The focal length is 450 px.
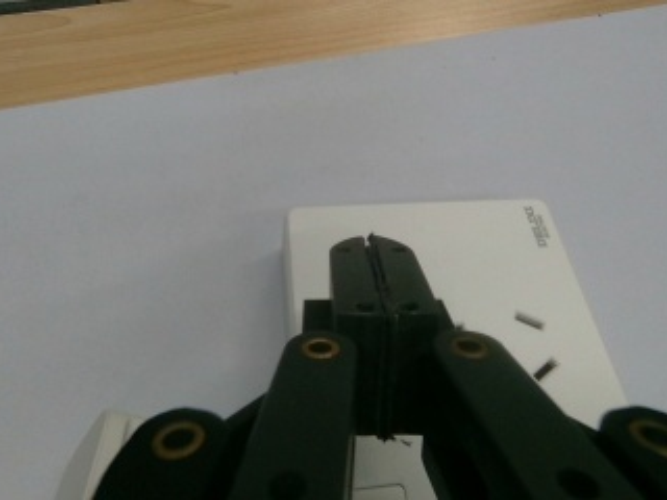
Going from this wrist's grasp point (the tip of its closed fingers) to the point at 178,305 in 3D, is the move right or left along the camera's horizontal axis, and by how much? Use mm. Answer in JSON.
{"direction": "left", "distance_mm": 57}

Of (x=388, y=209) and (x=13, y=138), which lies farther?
(x=13, y=138)

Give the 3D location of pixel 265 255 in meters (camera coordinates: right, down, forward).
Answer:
(-0.024, 0.002, 0.158)

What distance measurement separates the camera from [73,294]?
0.144m

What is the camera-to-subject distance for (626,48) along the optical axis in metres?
0.239

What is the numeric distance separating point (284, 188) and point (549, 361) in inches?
4.19

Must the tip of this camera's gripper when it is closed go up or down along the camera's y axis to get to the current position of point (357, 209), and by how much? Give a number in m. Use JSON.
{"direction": "up", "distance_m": 0.020}

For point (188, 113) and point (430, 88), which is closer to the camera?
point (188, 113)

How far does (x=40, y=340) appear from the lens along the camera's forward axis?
13.6 centimetres

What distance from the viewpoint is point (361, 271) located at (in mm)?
90

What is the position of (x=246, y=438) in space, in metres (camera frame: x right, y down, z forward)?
(-0.012, 0.027, 0.063)

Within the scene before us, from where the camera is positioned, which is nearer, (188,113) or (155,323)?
(155,323)

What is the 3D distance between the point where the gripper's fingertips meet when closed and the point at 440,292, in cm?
2.9

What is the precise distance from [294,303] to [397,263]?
3.1cm

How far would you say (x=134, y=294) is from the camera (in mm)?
146

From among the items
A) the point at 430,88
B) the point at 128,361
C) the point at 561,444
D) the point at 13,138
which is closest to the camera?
the point at 561,444

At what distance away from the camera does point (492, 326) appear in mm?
127

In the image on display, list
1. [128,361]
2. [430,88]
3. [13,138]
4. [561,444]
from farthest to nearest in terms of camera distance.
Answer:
1. [430,88]
2. [13,138]
3. [128,361]
4. [561,444]

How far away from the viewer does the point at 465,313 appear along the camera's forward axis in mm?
128

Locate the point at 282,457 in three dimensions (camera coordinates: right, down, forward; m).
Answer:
(-0.006, 0.023, 0.050)

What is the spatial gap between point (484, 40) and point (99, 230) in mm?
202

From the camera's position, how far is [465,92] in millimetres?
211

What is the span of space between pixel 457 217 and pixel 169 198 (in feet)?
0.336

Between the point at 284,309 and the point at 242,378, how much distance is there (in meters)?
0.026

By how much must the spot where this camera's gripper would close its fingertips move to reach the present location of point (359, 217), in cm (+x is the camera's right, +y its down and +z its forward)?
(0.1, -1.8, 2.7)

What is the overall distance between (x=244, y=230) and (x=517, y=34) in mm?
181

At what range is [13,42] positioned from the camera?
0.746 feet
